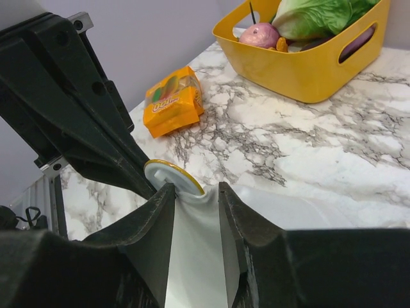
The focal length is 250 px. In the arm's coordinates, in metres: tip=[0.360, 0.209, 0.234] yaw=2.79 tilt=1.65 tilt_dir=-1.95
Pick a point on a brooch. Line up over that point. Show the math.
Brooch: pixel (172, 175)
Going straight down, the gripper lands at: (196, 188)
Gap right in the image ≈ -0.010 m
Gap up in the image ≈ 0.005 m
Image right, in the arm's axes = (cos(yaw), sin(yaw)) = (cos(2.79), sin(2.79)) = (-0.939, 0.344)
Image up, in the arm's axes = (-sin(yaw), cos(yaw)) = (-0.344, -0.939)
Move = gap right × image right + gap up × image up = -0.010 × (-0.939, 0.344) + 0.005 × (-0.344, -0.939) = (0.008, -0.008) m
Target = tip + move = (0.360, 0.209) + (0.008, -0.008) = (0.368, 0.201) m
Length of the move = √(0.008² + (-0.008)²) = 0.011 m
Lined up before moving (within 0.02 m)? 0.011 < 0.02, so yes
